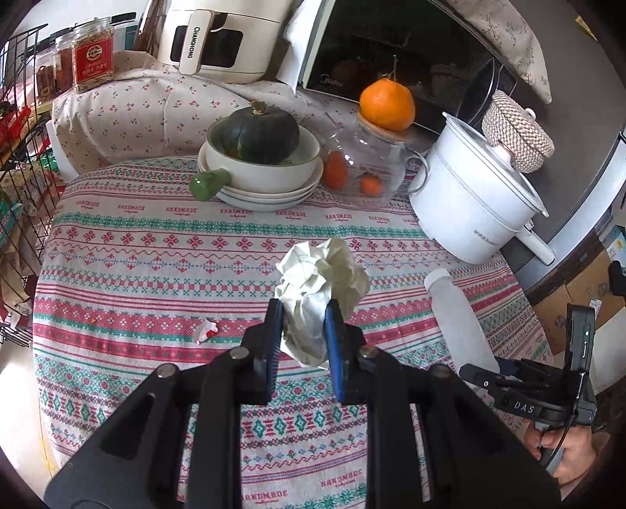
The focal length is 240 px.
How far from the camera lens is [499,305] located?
12.57 inches

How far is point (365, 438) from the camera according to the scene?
16.3cm

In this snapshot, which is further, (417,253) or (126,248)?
(417,253)

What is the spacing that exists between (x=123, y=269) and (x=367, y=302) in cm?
26.9

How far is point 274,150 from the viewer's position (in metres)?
0.260

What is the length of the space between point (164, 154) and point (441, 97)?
0.531 m

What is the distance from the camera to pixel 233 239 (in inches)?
10.32

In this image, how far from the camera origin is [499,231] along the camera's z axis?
272 mm

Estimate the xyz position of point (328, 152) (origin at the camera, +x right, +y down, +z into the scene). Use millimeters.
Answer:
(37, -137, 330)

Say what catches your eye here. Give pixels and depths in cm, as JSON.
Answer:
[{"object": "crumpled paper", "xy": [322, 289], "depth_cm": 11.7}]

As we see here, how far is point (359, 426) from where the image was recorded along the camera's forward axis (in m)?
0.171

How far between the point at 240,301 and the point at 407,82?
427mm

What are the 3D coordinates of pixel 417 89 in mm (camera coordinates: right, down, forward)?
(208, -285, 330)

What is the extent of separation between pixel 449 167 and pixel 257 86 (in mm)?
358

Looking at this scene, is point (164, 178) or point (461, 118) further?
point (461, 118)

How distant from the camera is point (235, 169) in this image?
238 millimetres

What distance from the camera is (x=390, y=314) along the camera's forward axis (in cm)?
25.9

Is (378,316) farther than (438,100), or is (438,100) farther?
(438,100)
